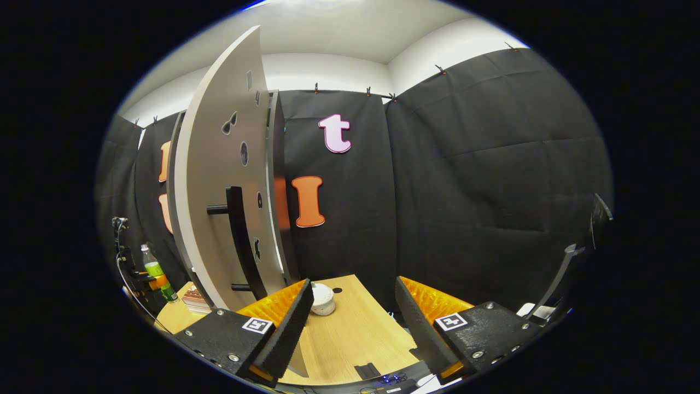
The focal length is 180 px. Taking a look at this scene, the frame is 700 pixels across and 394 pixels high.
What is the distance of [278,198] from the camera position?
1.588 feet

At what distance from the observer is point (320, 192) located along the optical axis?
101.1 cm

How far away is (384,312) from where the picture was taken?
562 millimetres

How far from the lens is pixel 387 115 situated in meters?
1.141

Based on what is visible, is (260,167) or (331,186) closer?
(260,167)

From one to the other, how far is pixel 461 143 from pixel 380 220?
708 mm

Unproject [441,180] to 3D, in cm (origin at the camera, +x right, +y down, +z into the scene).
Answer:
(45.6, -11.5, 80.0)

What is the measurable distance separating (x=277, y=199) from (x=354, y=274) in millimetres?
841

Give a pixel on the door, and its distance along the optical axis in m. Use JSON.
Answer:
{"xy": [219, 208], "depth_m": 0.127}

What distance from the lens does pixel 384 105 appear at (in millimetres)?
1147

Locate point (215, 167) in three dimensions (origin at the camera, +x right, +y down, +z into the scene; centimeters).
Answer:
(-14.4, -4.0, 14.1)

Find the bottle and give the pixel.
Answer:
(155, 272)

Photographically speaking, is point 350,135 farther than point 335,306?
Yes

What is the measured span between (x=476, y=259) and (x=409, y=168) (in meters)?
0.698

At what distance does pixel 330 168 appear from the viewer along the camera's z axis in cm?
102.7

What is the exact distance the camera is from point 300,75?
105.2 centimetres

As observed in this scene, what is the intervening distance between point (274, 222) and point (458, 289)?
879 mm

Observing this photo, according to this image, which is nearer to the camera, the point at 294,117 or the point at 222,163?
the point at 222,163

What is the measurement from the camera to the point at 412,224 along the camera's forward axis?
1.007 metres
